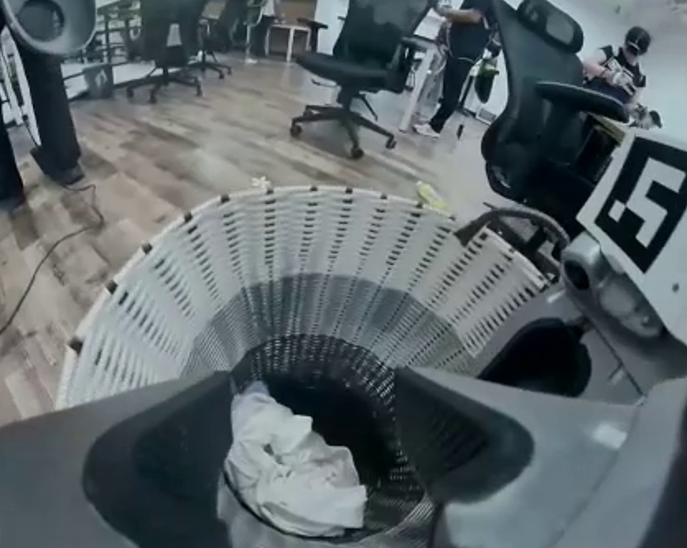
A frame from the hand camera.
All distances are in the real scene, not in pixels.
distance from the point at 239,473 to the point at 279,143: 130 cm
the point at 279,143 depth estimate: 114 cm
measured depth of the point at 470,301: 29 cm
larger camera distance the point at 294,145 or the point at 343,135: the point at 343,135
foreground pick, the point at 473,109 vs the point at 239,473: the point at 239,473
the point at 163,38 depth from viewpoint: 92 cm
spatial distance the point at 294,145 to the point at 470,301: 119 cm
